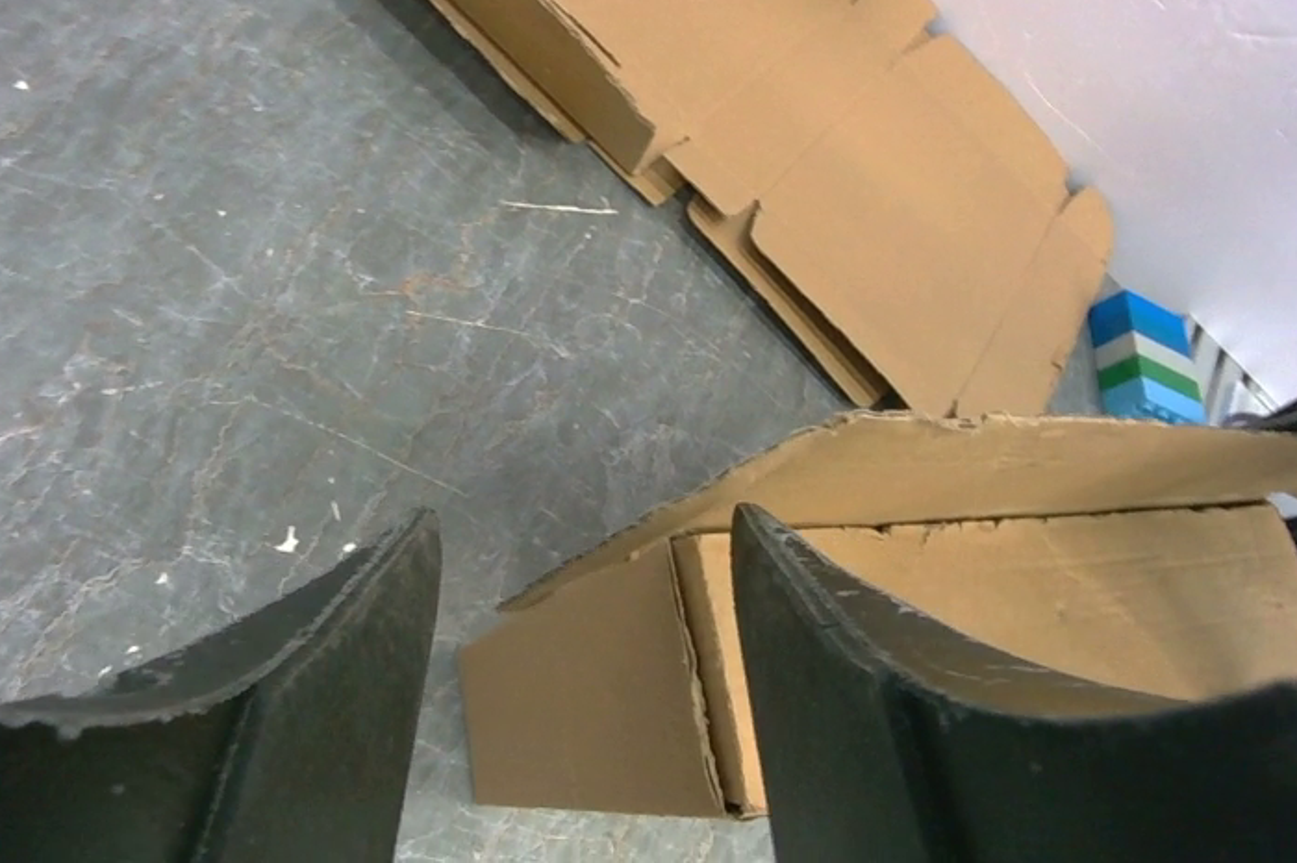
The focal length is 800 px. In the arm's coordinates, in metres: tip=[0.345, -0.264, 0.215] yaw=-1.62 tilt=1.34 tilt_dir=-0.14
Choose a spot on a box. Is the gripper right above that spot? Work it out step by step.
Box: pixel (1079, 537)
Spot straight below the gripper: (402, 670)
Offset right in the image ~ 0.170 m
Offset up in the image ~ 0.022 m
Image right, in the arm's axes = (cos(yaw), sin(yaw)) = (cos(-1.62), sin(-1.62)) = (-0.049, -0.999)
Image up, in the arm's axes = (-sin(yaw), cos(yaw)) = (0.999, -0.049)
Move = offset right * image right + offset up * image up = 0.170 * (-0.049, -0.999) + 0.022 * (0.999, -0.049) = (0.014, -0.171) m
Target = tip + move = (0.345, -0.264) + (0.014, -0.171) = (0.359, -0.435) m
Length of the move = sqrt(0.014**2 + (-0.171)**2) = 0.172 m
Lined up (within 0.02 m)? 0.172 >= 0.02, so no
